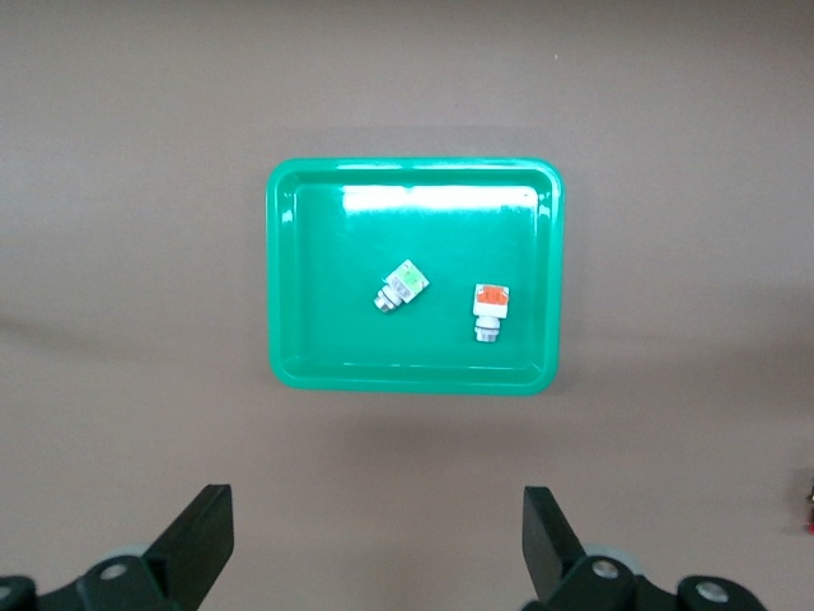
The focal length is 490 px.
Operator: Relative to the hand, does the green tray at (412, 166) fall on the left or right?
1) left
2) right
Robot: 2
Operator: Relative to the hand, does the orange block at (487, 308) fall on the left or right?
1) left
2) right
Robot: 2
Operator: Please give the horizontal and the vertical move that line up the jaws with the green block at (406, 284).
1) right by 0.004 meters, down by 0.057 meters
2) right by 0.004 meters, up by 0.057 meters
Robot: 2
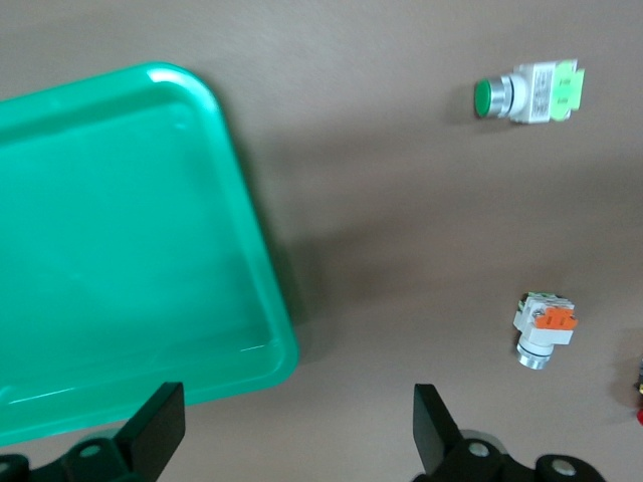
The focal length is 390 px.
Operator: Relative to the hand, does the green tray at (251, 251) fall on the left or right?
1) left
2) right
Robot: 1
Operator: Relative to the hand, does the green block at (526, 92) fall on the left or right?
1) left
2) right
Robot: 2
